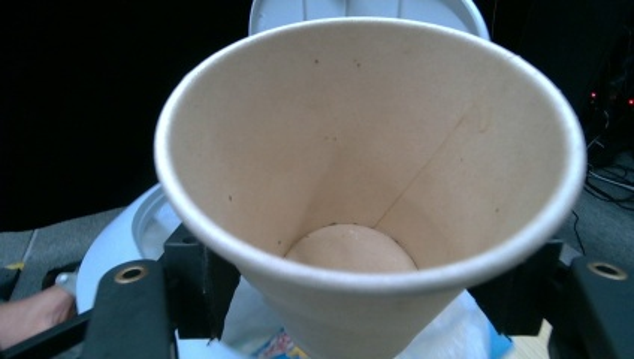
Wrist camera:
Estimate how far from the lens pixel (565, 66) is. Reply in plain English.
Seen from the camera, pixel (565, 66) lies at a depth of 128.9 cm.
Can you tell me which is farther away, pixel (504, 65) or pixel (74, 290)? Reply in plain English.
Comparing pixel (504, 65) with pixel (74, 290), the object at greater depth is pixel (74, 290).
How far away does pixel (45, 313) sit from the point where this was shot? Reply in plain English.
The depth of pixel (45, 313) is 31.4 cm.
